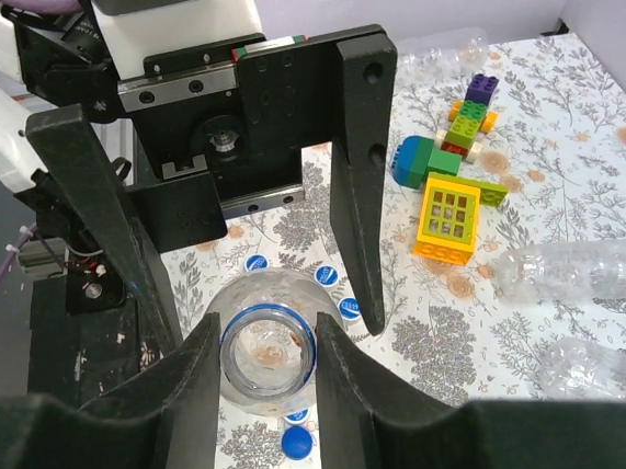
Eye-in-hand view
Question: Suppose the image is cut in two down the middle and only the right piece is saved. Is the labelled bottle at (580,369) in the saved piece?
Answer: Yes.

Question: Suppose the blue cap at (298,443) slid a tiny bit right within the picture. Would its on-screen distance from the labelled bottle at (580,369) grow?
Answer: No.

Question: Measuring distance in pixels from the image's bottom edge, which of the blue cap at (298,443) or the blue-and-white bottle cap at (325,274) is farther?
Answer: The blue-and-white bottle cap.

